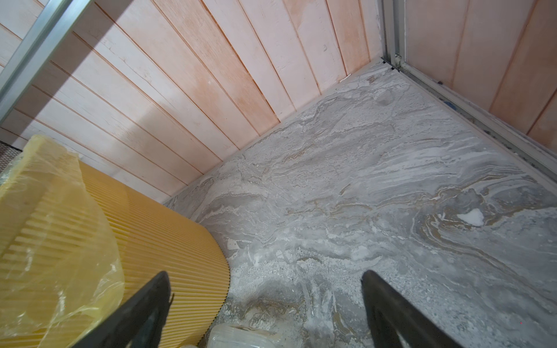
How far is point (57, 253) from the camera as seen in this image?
0.17 m

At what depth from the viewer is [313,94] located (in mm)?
480

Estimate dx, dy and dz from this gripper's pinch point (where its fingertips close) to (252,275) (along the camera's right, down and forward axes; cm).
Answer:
(-2.6, 12.0, 24.7)

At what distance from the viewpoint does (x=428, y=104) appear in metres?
0.31

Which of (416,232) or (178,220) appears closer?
(416,232)

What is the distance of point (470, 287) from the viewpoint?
203mm

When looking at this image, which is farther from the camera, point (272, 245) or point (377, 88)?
point (377, 88)

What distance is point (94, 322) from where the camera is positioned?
17.8 cm

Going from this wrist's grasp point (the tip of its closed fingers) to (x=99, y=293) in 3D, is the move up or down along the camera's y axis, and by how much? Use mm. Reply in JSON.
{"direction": "down", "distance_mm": 55}

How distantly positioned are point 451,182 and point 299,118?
0.979 ft

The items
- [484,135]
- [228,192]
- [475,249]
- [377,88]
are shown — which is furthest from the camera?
[228,192]

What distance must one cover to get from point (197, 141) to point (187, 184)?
0.17 meters

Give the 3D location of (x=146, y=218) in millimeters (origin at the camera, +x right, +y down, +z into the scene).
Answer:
(-167, 60, 270)

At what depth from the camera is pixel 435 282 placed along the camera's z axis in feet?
0.72

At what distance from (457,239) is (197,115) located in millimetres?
501

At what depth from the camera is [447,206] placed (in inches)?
9.58

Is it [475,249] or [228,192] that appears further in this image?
[228,192]

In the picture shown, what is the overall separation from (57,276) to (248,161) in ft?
1.21

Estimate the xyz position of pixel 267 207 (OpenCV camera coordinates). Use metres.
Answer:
(0.001, 0.068, 0.393)

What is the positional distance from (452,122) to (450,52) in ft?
0.39

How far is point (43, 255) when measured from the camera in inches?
6.25

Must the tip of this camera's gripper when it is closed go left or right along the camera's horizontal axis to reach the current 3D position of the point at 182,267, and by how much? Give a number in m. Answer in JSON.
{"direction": "left", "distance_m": 0.120}

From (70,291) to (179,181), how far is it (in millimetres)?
463

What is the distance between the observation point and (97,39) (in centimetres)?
33.7

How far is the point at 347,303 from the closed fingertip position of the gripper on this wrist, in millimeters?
218

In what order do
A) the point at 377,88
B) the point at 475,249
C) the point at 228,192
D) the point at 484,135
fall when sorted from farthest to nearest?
the point at 228,192
the point at 377,88
the point at 484,135
the point at 475,249

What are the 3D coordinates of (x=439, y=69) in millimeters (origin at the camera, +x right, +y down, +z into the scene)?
(316, -175, 356)
